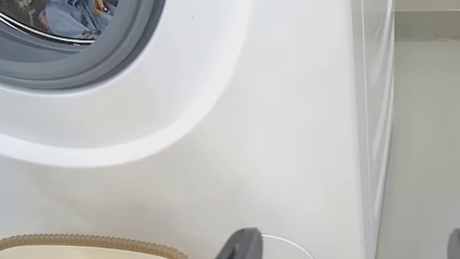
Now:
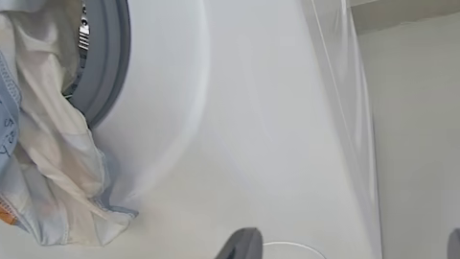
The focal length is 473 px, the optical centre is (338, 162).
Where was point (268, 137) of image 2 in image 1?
[285, 129]
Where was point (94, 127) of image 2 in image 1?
[109, 79]
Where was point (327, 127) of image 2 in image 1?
[347, 131]
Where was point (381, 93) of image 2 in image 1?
[404, 106]
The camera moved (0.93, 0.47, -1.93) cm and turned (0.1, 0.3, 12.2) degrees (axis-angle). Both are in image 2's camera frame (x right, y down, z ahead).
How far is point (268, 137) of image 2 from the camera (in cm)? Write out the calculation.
In image 1: (285, 129)
Lens distortion: small
Without the rotation = (285, 129) rotated by (-0.1, -0.3, -12.2) degrees = (277, 142)
Shift in x = 277 - 268 = 9 px, too small to triangulate
Estimated depth: about 41.0 cm
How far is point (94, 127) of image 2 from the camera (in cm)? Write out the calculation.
In image 1: (109, 79)
Lens distortion: small
Without the rotation = (109, 79) rotated by (-0.1, -0.3, -12.2) degrees = (94, 130)
Shift in y = 130 - 127 = 3 px, too small to triangulate
Estimated depth: about 43.2 cm
